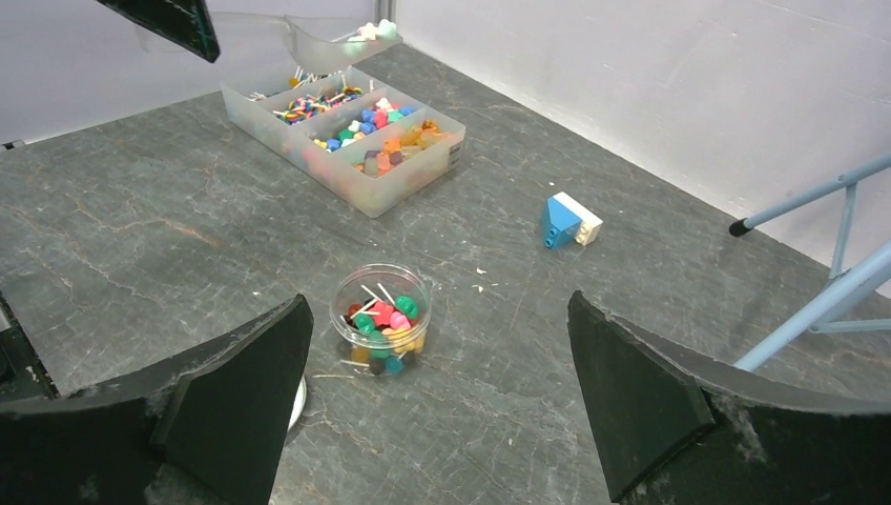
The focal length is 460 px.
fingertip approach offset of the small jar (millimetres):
141
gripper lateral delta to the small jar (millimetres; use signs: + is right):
-57
